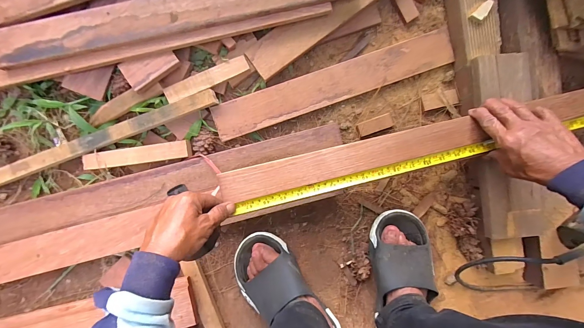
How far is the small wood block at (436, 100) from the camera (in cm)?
48.1
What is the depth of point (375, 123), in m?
0.48
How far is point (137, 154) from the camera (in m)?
0.46
